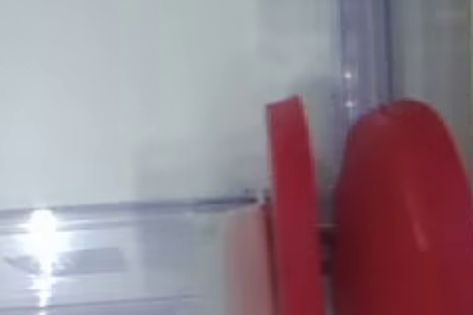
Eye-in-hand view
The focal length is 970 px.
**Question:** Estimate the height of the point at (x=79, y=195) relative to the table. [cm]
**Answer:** 0.0 cm.

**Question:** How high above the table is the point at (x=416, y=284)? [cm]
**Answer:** 7.2 cm.

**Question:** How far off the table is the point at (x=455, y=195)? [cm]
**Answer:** 7.3 cm.

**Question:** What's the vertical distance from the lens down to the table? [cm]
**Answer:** 26.9 cm.

